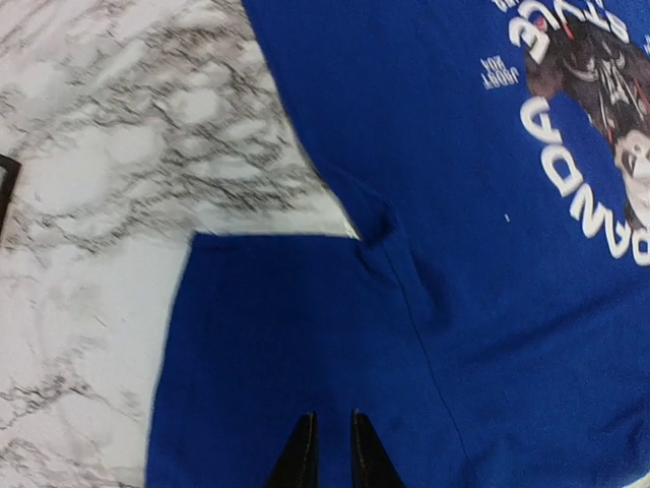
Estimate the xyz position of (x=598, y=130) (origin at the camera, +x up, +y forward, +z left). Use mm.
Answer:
(80, 170, -177)

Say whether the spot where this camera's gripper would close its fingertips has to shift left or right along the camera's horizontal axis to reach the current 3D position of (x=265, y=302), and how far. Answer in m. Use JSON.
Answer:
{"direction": "left", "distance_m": 0.032}

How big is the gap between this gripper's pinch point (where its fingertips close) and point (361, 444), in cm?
2.3

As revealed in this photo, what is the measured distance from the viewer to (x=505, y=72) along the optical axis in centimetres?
16.9

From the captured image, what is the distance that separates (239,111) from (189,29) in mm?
74

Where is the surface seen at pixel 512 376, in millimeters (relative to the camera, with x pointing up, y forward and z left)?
(-66, 156, -96)

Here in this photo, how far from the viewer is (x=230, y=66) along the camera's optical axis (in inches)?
6.62

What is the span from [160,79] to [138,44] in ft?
0.131

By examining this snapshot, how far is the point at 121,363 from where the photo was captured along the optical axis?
0.155m

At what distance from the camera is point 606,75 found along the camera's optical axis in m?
0.175

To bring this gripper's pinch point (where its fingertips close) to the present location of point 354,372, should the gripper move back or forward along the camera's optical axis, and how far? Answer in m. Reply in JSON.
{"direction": "forward", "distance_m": 0.062}

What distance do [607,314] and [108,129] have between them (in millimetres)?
321

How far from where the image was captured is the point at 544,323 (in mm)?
159

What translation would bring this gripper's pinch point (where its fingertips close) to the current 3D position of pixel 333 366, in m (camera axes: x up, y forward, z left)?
(-0.002, 0.063, 0.000)

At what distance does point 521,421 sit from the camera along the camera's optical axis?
153mm

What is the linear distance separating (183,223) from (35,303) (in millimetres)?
118

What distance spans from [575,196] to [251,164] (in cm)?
18.4

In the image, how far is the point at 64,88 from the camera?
0.542ft

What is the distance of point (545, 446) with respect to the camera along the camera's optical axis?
0.152m

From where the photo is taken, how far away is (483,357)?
0.512 feet

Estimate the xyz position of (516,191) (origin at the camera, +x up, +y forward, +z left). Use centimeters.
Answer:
(3.2, 16.3, -9.9)

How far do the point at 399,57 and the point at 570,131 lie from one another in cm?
11.5
